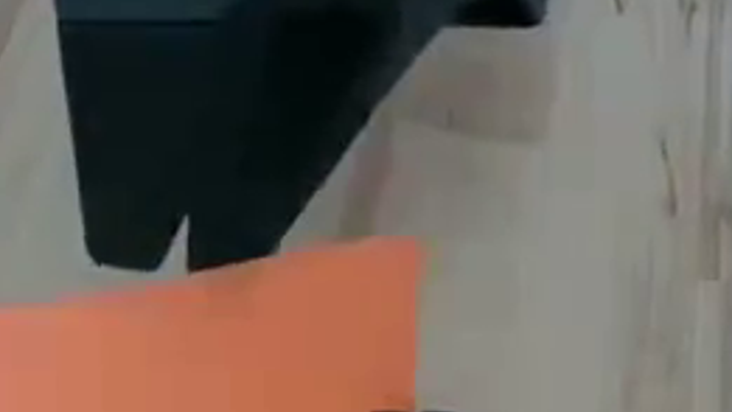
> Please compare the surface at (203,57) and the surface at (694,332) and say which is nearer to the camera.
The nearer one is the surface at (203,57).
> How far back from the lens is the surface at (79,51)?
About 13.5 cm from the camera.
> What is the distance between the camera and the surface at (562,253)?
Depth: 24.7 cm.
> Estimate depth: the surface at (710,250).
25.0 cm.
